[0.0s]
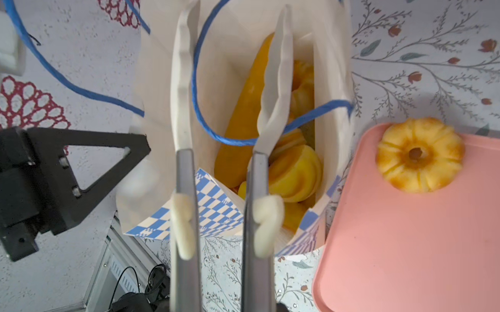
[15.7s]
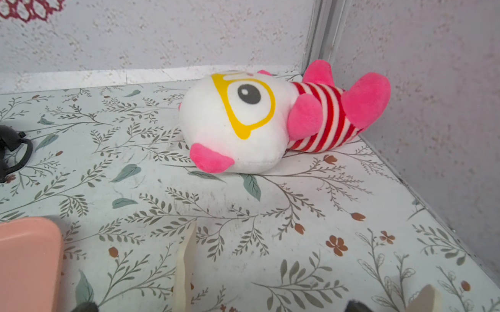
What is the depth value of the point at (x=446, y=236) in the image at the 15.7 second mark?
9.2 in.
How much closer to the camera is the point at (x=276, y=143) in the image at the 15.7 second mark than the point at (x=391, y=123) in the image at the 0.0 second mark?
6.0 in.
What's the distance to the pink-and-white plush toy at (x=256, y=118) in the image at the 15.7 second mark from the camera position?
8.4 in.
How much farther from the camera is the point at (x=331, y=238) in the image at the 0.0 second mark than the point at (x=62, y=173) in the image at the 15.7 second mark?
5.4 in.
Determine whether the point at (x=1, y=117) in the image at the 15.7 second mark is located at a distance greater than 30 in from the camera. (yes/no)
No.
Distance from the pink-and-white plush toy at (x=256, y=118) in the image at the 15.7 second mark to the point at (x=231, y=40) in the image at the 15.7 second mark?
11.6 in.
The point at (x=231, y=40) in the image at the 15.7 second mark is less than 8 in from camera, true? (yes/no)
No.
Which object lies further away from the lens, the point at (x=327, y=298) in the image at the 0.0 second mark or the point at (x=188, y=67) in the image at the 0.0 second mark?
The point at (x=327, y=298) in the image at the 0.0 second mark.
